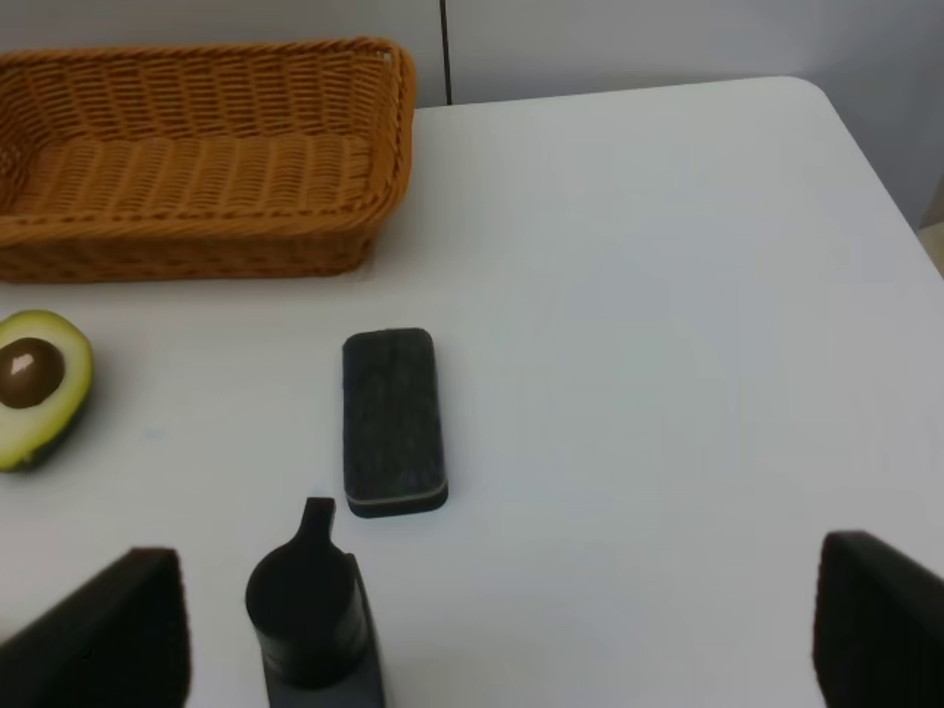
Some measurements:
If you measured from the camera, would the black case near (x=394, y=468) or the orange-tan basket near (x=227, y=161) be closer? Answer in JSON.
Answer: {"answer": "black case"}
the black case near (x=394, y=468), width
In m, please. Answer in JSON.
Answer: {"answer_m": 0.048}
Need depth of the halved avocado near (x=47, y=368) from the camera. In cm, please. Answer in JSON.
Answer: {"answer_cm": 44.3}
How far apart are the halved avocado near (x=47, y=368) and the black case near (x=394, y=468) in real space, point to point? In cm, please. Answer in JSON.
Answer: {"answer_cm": 17.9}
